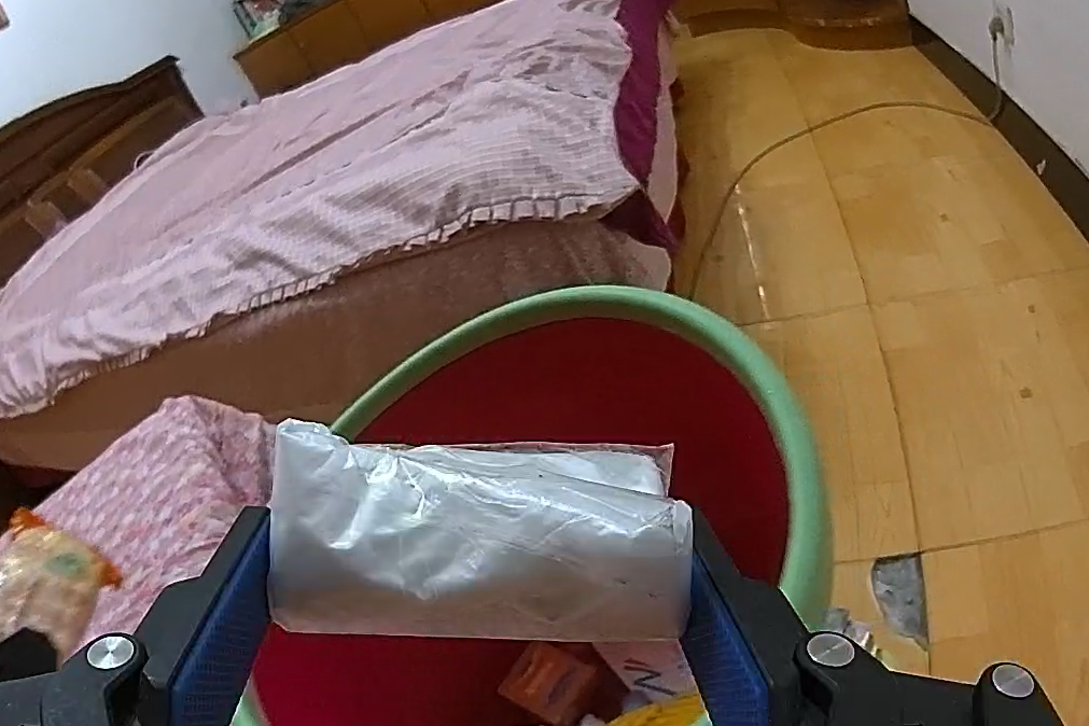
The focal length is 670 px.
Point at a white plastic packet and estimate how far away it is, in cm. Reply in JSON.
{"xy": [412, 542], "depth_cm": 10.0}
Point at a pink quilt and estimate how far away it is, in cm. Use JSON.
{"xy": [483, 120], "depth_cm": 82.7}
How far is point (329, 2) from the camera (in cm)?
297.0
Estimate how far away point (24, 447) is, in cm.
148.2
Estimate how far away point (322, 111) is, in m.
1.749
